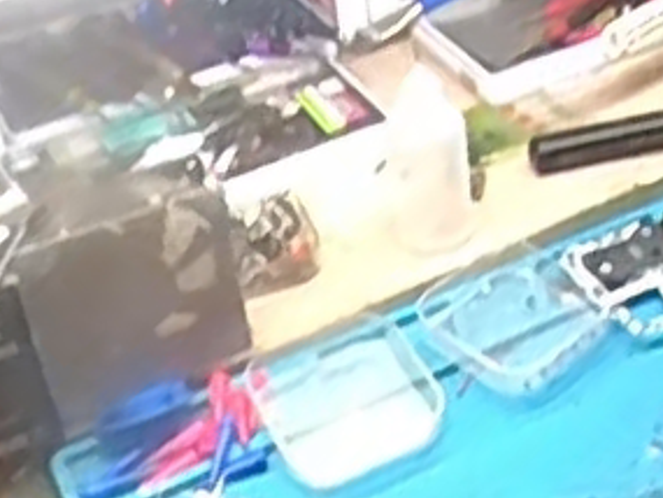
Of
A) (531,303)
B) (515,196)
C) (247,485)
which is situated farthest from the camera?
(515,196)

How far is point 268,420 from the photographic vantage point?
512 mm

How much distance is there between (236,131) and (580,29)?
19.4cm

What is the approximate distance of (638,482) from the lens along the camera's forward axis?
18.40 inches

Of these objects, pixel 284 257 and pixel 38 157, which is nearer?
pixel 284 257

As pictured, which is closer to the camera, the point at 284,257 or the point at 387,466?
the point at 387,466

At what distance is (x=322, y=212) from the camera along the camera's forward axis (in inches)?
23.50

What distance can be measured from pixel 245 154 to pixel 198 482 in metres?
0.220

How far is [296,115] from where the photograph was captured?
0.678 m

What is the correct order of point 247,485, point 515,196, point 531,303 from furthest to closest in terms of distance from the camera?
point 515,196
point 531,303
point 247,485

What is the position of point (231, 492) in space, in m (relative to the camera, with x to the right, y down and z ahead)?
(-0.035, 0.087, 0.485)

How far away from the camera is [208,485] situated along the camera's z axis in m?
0.492

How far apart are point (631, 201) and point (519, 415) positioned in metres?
0.141

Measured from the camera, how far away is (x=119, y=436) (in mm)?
514

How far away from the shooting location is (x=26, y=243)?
1.573ft

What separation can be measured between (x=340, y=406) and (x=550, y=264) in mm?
110

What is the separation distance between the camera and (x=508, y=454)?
0.486 meters

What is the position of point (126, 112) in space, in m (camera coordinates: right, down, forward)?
(-0.100, -0.067, 0.677)

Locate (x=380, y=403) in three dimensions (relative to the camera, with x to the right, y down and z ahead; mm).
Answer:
(19, 59, 510)

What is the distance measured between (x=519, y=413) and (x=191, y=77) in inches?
11.00

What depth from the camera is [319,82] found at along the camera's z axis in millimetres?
710

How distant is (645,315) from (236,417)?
166 mm

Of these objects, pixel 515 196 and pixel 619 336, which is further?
pixel 515 196
